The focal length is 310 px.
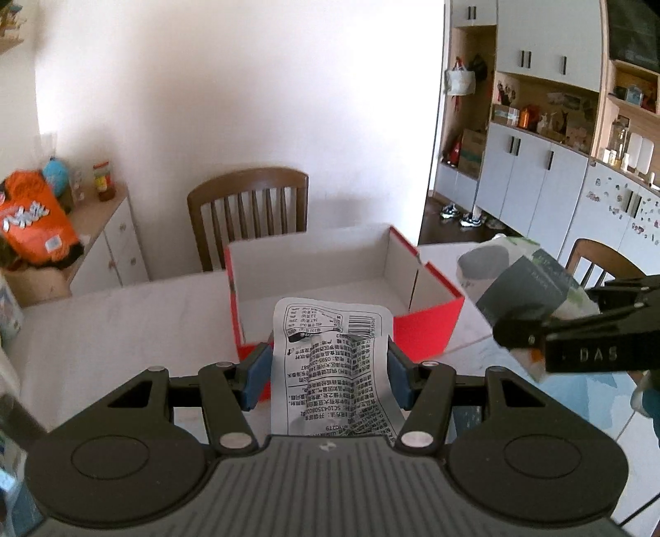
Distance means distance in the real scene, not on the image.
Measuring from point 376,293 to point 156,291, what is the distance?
404 mm

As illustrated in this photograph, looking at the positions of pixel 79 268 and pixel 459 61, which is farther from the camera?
pixel 459 61

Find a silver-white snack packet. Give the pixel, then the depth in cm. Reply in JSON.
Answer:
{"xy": [334, 322], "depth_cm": 16.2}

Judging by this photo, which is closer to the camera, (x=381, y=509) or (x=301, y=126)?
(x=381, y=509)

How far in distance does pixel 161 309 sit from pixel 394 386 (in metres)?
0.48

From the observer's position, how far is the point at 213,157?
1.01m

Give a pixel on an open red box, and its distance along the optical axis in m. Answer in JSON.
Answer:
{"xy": [428, 326], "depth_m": 0.361}

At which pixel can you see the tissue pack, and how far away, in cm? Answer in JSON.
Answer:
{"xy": [520, 284], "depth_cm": 17.7}

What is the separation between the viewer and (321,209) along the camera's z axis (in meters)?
1.27

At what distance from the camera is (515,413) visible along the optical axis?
0.201 feet

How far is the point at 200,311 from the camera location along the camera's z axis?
1.568 ft

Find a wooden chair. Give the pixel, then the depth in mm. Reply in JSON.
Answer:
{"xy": [255, 180], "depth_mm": 1049}

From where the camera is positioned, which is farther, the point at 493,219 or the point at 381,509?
the point at 493,219

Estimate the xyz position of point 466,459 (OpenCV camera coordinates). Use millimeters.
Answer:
(28, 37, 50)

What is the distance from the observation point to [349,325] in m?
0.16

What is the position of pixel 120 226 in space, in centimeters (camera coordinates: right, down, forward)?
(-68.3, -16.4, 85.1)

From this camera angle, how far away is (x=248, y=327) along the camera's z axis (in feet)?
1.49

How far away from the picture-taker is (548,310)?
0.16 meters

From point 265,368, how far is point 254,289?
0.38 m

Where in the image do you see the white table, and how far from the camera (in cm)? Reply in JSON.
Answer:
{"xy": [102, 330], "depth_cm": 42.0}

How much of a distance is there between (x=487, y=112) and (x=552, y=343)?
9.598ft

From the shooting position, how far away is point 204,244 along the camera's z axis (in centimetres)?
103.4
